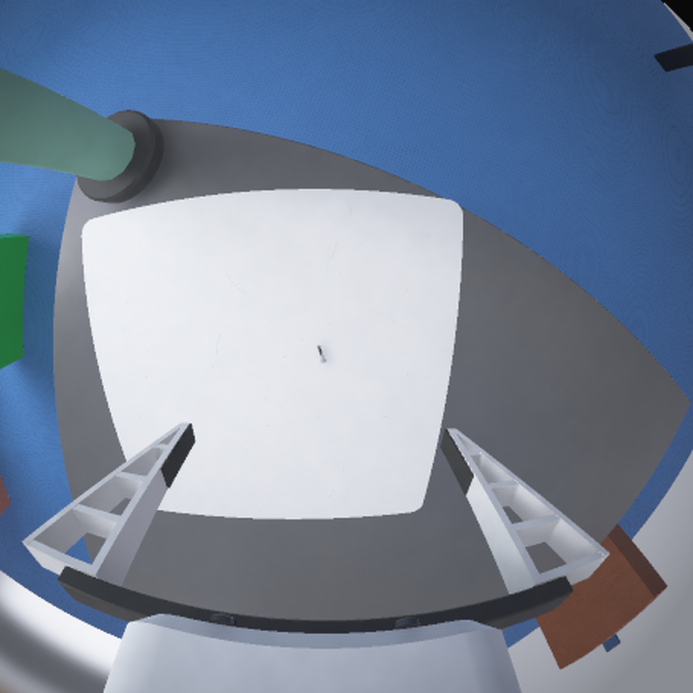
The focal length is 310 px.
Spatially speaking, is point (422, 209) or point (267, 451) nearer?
point (422, 209)

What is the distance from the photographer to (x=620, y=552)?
2.267 feet

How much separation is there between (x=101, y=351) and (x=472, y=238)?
377 mm

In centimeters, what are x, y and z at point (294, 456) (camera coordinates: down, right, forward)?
(11.3, -5.3, 30.4)

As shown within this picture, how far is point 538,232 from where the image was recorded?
40.24 inches

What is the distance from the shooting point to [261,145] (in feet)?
0.71

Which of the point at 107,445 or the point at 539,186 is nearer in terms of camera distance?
the point at 107,445

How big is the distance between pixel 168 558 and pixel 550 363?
1.945 ft

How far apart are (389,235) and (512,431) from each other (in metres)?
0.27

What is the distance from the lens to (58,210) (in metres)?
0.77

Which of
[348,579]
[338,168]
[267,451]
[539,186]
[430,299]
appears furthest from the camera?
[539,186]

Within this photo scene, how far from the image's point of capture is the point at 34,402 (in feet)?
3.16

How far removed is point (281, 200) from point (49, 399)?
5.138 ft

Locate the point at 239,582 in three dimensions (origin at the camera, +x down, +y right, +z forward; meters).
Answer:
(0.369, -0.162, 0.369)

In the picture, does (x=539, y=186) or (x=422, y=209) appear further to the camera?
(x=539, y=186)

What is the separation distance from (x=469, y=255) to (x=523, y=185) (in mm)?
1052

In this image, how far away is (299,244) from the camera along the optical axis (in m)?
0.25

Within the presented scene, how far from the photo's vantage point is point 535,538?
7.2 cm

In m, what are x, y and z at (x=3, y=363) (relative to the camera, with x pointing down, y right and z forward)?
(0.031, -1.475, 0.754)

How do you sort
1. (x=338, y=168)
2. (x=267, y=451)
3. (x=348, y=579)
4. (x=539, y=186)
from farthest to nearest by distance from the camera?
(x=539, y=186) → (x=348, y=579) → (x=267, y=451) → (x=338, y=168)

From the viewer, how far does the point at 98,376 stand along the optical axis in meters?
0.25

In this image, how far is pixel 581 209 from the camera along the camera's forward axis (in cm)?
100.8

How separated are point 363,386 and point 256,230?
0.17 metres
